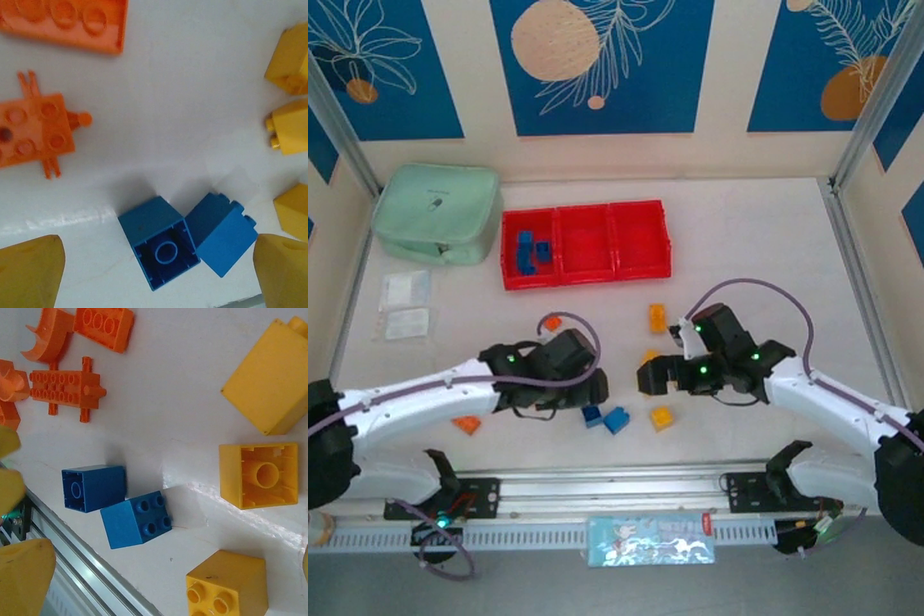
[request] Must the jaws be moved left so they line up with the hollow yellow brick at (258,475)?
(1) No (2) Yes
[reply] 1
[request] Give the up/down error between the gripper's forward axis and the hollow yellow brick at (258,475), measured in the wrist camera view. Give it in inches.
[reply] 0.3 inches up
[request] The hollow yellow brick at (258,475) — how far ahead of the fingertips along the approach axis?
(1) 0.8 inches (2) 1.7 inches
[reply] 2
